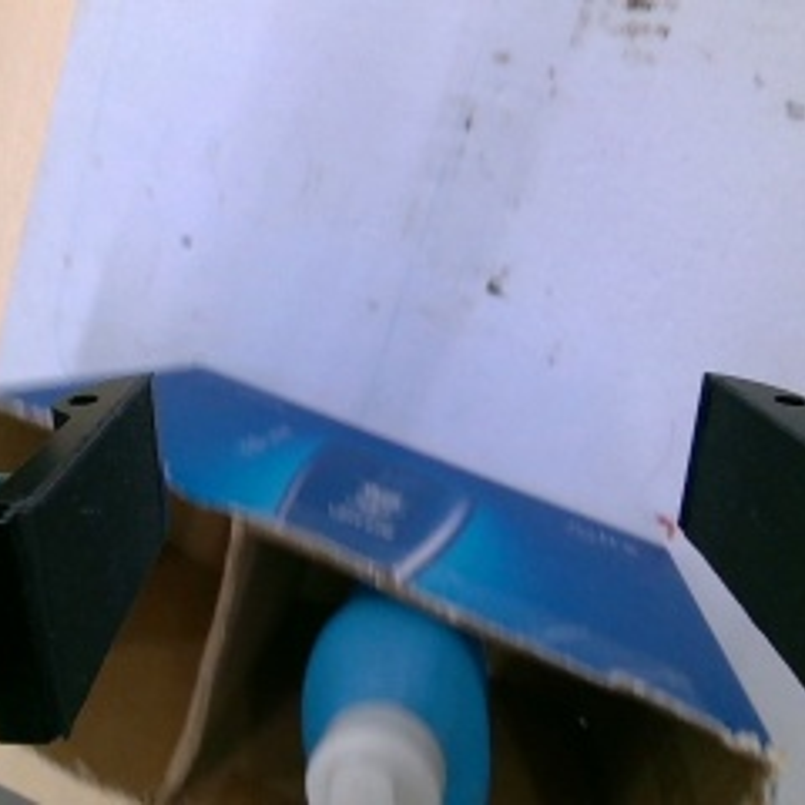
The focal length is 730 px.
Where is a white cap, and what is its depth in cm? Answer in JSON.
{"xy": [373, 763], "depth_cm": 17.3}
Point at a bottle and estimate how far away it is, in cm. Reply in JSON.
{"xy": [394, 682], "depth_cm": 19.2}
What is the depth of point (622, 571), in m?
0.276
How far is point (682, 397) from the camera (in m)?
0.328
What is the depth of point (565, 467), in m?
0.342
